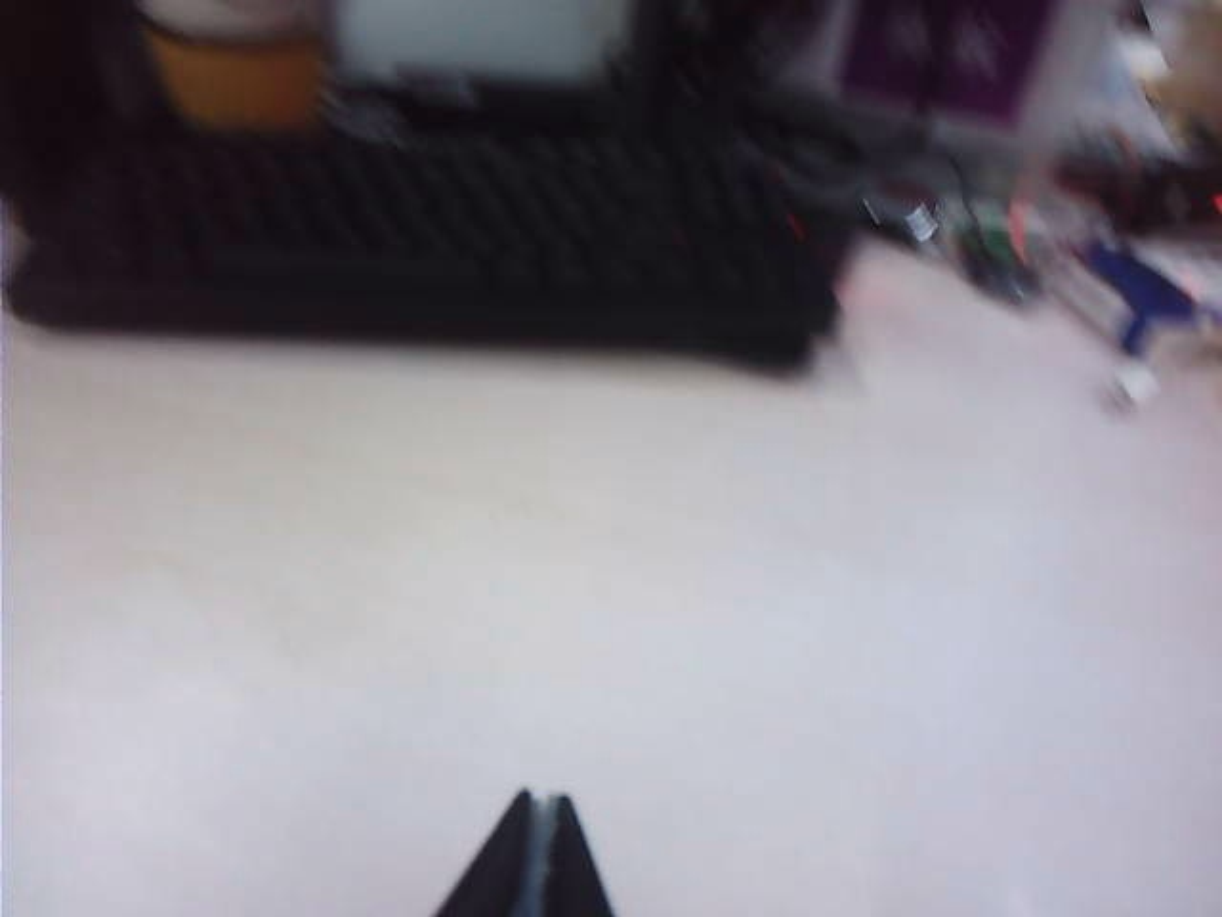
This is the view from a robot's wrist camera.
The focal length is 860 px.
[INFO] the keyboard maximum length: 13.4 in
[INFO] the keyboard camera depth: 15.7 in
